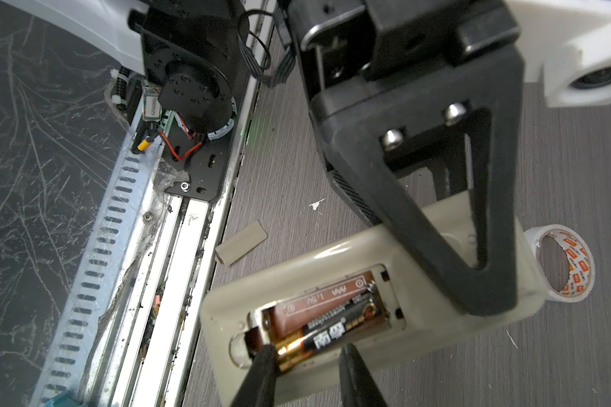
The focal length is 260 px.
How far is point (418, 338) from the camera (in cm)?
9.7
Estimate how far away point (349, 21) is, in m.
0.073
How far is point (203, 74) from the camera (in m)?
0.202
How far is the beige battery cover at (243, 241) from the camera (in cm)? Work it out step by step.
True size ≈ 6.0 cm
Edge pixels: (217, 260), (263, 229)
Size in pixels = sqrt((263 - 217)^2 + (260 - 229)^2) = 55 px
Distance from the camera = focal length * true size / size in pixels = 260 * 6.0 / 55 = 28.4 cm
